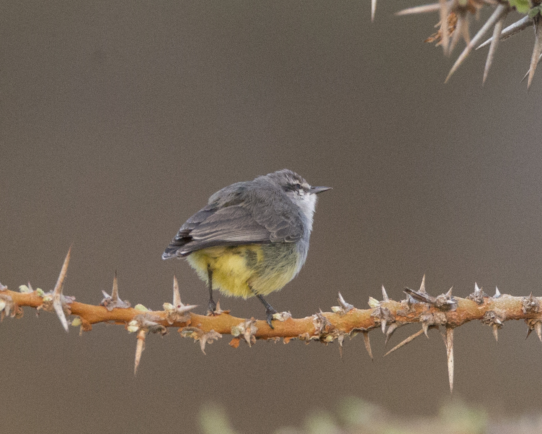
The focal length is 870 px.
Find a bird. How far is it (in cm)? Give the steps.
Pixel: (250, 235)
Edges: (198, 275), (329, 187)
Size in the image = √((329 − 198)² + (275 − 187)²) = 158 px
Actual size ≈ 5.8 cm
Depth = focal length × actual size / size in the image = 870 × 5.8 / 158 = 31.9 cm
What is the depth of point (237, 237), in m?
0.305
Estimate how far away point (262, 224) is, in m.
0.323
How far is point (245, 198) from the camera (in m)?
0.336
